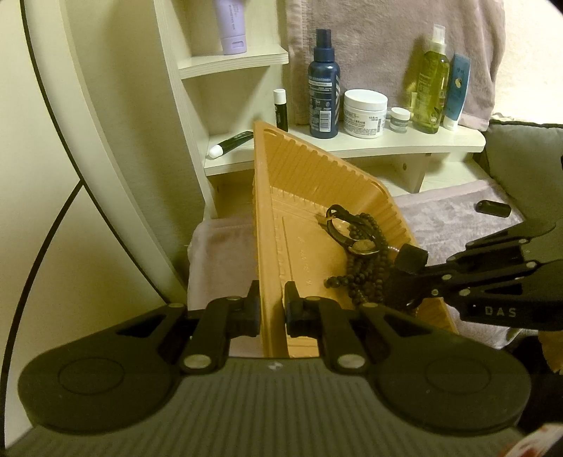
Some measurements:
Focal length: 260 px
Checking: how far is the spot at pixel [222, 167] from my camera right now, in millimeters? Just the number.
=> 327
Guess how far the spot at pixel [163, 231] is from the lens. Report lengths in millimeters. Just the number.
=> 535
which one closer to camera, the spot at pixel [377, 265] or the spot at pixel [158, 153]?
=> spot at pixel [377, 265]
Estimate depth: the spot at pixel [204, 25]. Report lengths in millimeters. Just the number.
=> 265
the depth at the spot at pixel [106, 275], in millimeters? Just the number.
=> 380
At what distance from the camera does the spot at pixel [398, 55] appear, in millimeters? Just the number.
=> 309
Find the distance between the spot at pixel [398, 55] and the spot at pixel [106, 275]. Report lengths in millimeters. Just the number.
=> 599
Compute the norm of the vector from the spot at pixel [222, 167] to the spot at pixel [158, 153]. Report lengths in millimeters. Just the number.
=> 166
